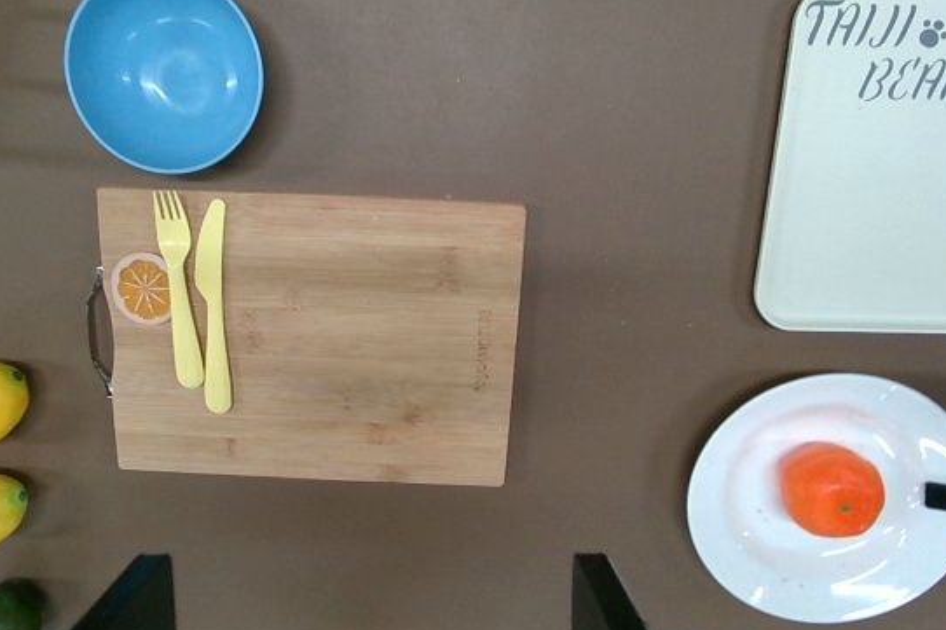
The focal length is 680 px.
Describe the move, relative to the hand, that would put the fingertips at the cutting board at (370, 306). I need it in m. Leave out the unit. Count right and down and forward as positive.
(-0.027, -0.035, 0.373)
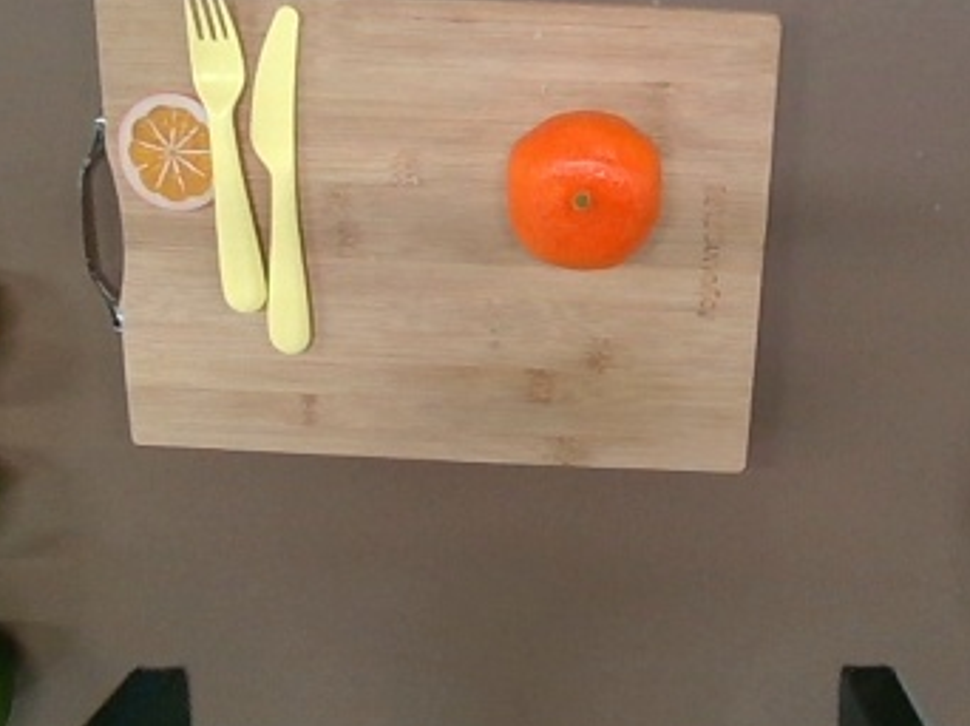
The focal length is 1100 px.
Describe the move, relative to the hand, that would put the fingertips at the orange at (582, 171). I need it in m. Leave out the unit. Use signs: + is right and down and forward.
(0.008, -0.080, 0.327)
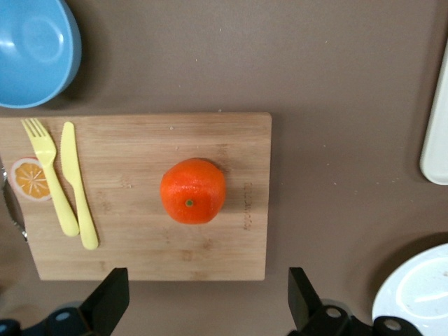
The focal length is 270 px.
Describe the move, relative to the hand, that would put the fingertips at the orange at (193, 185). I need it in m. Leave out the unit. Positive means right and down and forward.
(-0.023, -0.037, 0.119)
